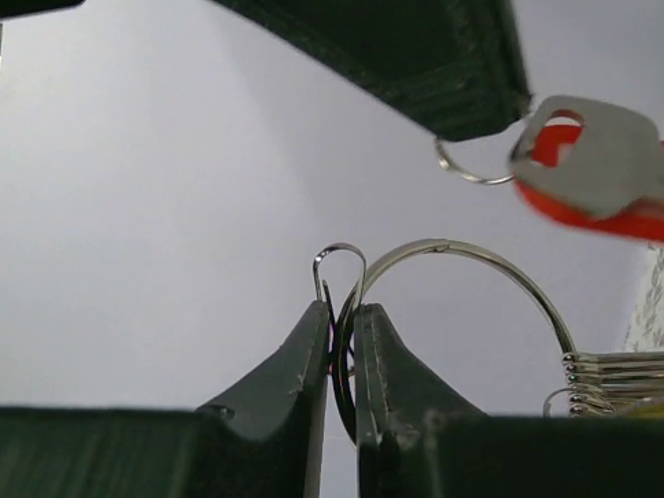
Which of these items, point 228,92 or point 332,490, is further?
point 332,490

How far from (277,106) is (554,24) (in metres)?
0.369

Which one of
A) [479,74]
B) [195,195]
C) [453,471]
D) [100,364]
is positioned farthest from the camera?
[100,364]

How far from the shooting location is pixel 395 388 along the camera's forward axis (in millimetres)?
83

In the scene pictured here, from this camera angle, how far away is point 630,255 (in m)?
0.672

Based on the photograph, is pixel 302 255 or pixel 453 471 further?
pixel 302 255

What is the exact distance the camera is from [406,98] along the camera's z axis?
84 mm

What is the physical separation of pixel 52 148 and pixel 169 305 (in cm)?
27.9

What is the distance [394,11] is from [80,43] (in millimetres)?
801

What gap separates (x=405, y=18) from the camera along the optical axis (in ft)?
0.251

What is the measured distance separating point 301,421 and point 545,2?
0.722 metres

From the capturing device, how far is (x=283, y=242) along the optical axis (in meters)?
0.740

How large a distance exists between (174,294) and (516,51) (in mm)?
745

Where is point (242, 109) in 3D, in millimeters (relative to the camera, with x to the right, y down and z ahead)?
(-121, -189, 724)

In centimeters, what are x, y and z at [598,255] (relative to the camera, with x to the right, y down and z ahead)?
(34.8, 0.9, 67.9)

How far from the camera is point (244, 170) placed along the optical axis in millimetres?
734

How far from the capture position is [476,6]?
71 mm

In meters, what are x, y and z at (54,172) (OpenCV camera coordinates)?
(-0.399, -0.111, 0.777)

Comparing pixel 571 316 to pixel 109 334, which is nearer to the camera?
pixel 571 316

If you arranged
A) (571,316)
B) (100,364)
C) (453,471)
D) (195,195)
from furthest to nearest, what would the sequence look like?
1. (100,364)
2. (195,195)
3. (571,316)
4. (453,471)

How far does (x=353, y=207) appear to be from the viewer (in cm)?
71.9

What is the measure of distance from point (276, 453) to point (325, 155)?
68.6 centimetres

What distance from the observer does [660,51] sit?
25.05 inches
